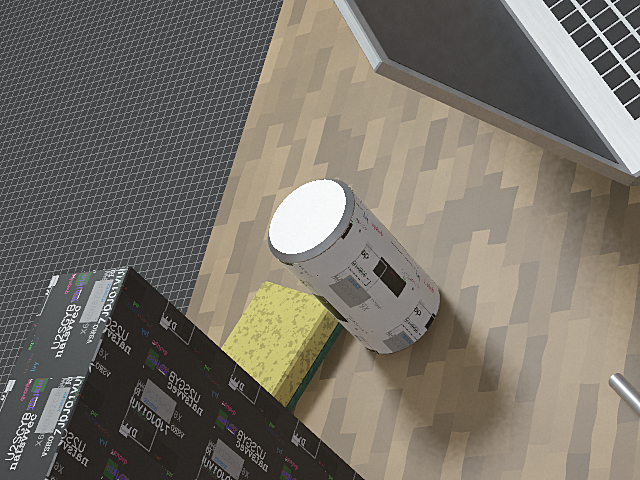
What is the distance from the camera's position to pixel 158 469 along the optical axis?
0.826 m

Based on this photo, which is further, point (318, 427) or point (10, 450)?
point (318, 427)

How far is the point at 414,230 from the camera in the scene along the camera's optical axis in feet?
3.911

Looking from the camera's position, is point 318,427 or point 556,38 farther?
point 556,38

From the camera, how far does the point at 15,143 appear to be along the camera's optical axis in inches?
115.03

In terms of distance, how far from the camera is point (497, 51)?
3.731 feet

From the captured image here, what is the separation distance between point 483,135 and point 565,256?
14.8 cm

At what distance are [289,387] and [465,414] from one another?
140 millimetres

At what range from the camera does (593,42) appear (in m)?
1.184

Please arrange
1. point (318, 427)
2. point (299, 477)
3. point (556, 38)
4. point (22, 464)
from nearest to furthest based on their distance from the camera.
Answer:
point (22, 464) < point (299, 477) < point (318, 427) < point (556, 38)

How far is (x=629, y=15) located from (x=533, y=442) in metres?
0.335

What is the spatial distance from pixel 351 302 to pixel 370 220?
56mm

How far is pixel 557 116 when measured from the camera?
1.096 m

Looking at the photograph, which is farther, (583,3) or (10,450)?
(583,3)

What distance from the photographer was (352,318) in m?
1.101

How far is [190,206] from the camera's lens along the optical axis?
8.339ft

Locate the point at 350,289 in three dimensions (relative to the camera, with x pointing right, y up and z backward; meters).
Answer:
(0.020, -0.032, -1.077)

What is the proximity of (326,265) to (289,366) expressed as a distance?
4.55 inches

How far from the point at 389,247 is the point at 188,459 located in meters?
0.288

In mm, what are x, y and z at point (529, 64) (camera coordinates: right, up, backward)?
(146, 122, -1158)

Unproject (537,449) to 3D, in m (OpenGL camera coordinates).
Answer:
(0.133, -0.129, -1.021)

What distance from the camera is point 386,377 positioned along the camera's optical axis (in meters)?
1.124

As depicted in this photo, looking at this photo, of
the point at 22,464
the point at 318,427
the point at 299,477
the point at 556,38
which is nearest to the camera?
the point at 22,464
